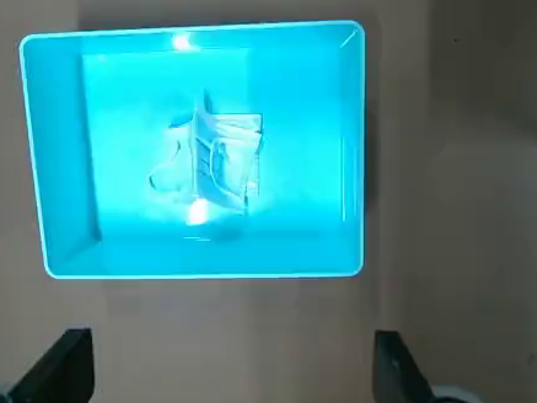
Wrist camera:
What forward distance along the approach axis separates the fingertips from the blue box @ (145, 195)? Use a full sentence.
Ignoring sideways offset, the blue box @ (145, 195) is ahead of the fingertips along the tool axis by 409 millimeters.

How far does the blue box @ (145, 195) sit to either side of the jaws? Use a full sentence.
The horizontal offset in the image from the tool tip to the blue box @ (145, 195) is 136 millimeters to the left.

